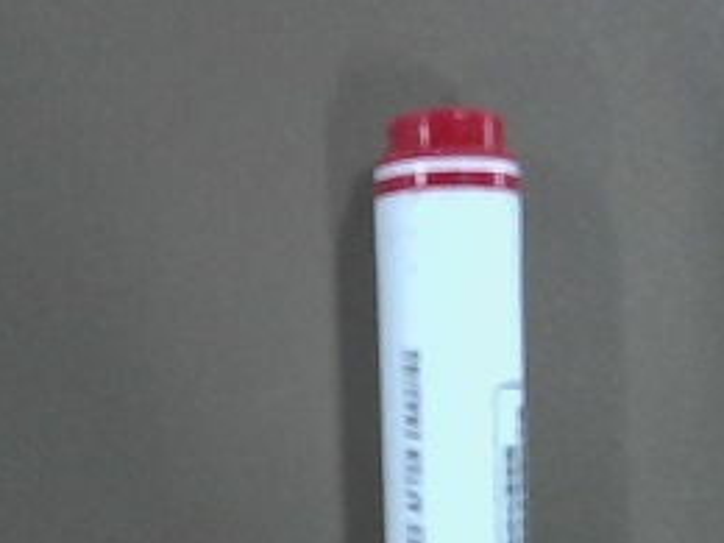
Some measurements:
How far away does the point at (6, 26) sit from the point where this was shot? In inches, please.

The point at (6, 26) sits about 6 in away.

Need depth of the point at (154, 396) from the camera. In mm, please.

Depth: 152 mm.

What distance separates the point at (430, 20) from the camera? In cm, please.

It's about 16 cm away.

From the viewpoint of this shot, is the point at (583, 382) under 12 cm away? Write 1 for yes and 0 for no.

0

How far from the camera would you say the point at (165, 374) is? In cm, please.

I'd say 15 cm.

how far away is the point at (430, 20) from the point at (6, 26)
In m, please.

My estimate is 0.05 m.

